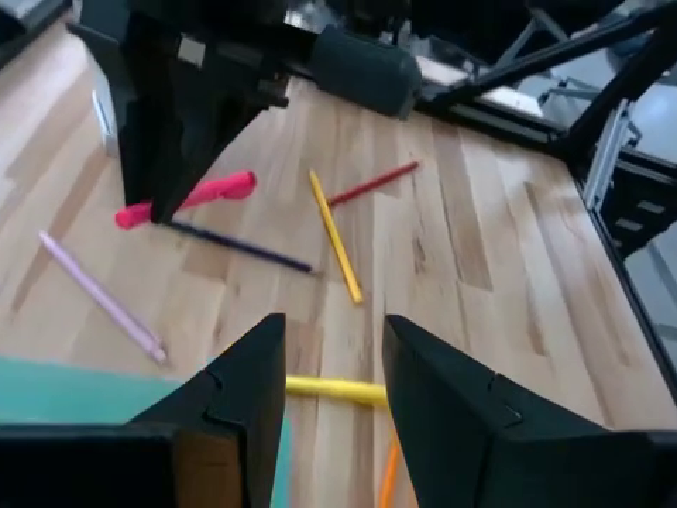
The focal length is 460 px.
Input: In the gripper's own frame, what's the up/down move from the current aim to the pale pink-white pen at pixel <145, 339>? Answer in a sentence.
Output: To line the gripper up with the pale pink-white pen at pixel <145, 339> in its own frame, it must move 11.2 centimeters down.
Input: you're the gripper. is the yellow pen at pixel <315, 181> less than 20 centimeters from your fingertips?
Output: No.
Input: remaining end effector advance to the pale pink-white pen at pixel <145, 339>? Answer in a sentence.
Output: The pale pink-white pen at pixel <145, 339> lies ahead of the gripper tips, along the gripper axis, by 19.2 centimeters.
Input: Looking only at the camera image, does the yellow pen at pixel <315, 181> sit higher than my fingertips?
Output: Yes.
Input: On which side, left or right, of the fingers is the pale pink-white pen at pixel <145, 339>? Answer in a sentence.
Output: In this image, the pale pink-white pen at pixel <145, 339> sits on the gripper's left.
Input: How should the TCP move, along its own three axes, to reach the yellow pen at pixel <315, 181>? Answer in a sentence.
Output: The TCP reaches the yellow pen at pixel <315, 181> after a tool-frame translation of 0.4 centimeters right, 3.5 centimeters down and 39.4 centimeters forward.
